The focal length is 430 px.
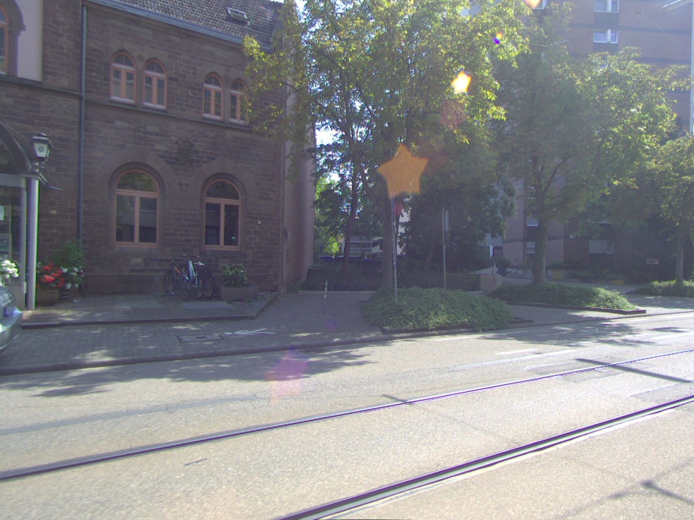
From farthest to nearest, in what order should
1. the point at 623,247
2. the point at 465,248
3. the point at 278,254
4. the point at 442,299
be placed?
1. the point at 623,247
2. the point at 465,248
3. the point at 278,254
4. the point at 442,299

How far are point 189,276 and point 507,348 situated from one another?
9.06 meters

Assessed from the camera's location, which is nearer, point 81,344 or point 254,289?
point 81,344

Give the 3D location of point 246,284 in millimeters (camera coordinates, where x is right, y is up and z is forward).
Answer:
(-2893, -691, 12429)

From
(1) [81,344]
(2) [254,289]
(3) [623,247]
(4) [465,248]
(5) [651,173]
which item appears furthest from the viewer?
(3) [623,247]

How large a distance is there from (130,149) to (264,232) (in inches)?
180

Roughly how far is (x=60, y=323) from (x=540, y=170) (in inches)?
671

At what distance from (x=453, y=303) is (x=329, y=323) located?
3273mm

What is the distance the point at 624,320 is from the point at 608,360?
251 inches

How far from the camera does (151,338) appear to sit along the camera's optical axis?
8.07 meters

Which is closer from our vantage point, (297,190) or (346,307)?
(346,307)

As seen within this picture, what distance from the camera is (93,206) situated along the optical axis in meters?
12.3

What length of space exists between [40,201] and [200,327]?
19.7 ft

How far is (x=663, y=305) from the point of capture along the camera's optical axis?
15905 mm

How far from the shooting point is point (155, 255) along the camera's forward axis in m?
13.1

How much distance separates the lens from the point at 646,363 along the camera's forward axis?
20.9 ft

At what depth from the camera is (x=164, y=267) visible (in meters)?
13.2

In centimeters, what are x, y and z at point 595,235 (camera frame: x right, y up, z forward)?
(2377, 223, 3989)

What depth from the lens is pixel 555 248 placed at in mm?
40538

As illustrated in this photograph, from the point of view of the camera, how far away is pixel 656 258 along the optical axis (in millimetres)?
33380

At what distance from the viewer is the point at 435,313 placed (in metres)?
10.4

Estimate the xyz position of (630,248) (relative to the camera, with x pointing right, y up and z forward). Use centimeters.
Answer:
(2732, 104, 4006)

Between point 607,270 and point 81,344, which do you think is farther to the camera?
point 607,270
